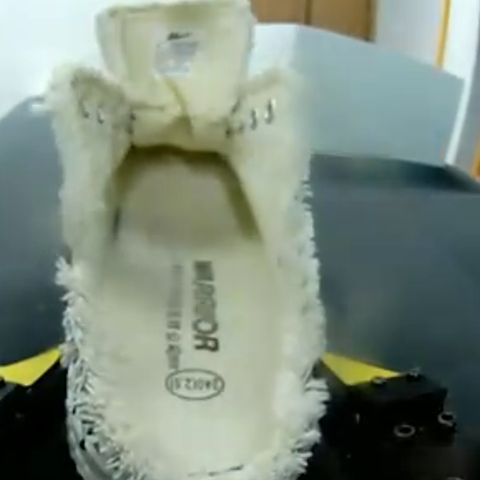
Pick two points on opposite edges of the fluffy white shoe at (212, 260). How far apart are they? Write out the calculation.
Physical size ≈ 8.1 cm
Edge pixels: (56, 273), (315, 253)
Size in the image = sqrt((315 - 56)^2 + (273 - 253)^2) = 260 px
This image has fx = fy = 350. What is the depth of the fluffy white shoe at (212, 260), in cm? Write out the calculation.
Depth = focal length * physical size / size in the image = 350 * 8.1 / 260 = 10.9 cm
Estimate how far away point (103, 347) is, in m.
0.102
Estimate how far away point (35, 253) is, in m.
0.184
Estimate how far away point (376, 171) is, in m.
0.357
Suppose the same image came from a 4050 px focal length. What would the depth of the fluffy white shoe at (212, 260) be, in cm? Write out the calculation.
Depth = focal length * physical size / size in the image = 4050 * 8.1 / 260 = 126.2 cm
